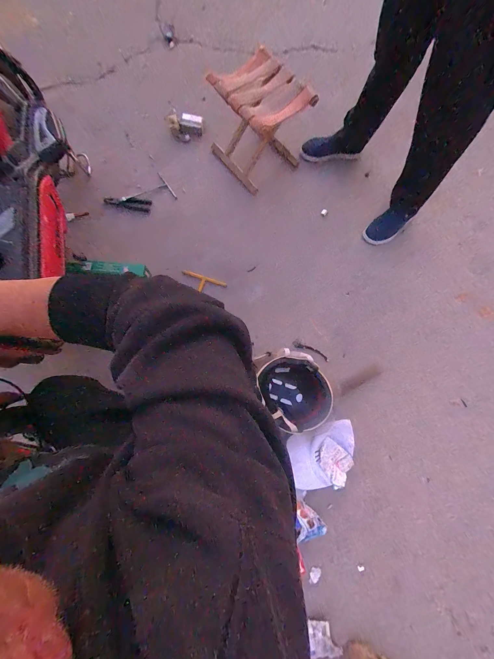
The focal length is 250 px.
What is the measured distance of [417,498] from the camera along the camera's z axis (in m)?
0.812

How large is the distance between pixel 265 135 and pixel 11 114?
788 millimetres

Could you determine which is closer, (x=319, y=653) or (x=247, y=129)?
(x=319, y=653)

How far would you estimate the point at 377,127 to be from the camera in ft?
3.350

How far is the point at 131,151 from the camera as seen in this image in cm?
108.9

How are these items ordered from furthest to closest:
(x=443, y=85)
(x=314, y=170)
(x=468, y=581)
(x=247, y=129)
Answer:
1. (x=314, y=170)
2. (x=247, y=129)
3. (x=468, y=581)
4. (x=443, y=85)

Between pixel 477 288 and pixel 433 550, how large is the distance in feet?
3.077

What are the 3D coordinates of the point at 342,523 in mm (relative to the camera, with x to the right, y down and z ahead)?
(302, 617, 793)

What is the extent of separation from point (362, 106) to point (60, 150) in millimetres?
1064

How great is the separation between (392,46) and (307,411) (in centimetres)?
119.8

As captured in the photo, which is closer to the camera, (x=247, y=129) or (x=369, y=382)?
(x=369, y=382)

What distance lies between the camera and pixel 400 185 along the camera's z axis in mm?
930

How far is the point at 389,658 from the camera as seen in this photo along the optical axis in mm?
698

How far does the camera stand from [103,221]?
39.68 inches

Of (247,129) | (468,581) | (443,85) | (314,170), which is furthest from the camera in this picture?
(314,170)

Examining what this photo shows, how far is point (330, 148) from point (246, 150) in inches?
14.78

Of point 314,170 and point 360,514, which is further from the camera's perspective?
point 314,170

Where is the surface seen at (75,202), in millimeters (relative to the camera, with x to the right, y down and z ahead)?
(-636, -473, 928)

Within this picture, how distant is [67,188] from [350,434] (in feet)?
4.283

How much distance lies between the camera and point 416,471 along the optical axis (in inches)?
32.55

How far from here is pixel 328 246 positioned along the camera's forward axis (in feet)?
3.381

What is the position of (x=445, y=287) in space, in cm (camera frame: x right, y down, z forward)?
(79.4, -17.0, 99.9)

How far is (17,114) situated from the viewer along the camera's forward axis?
2.280 feet
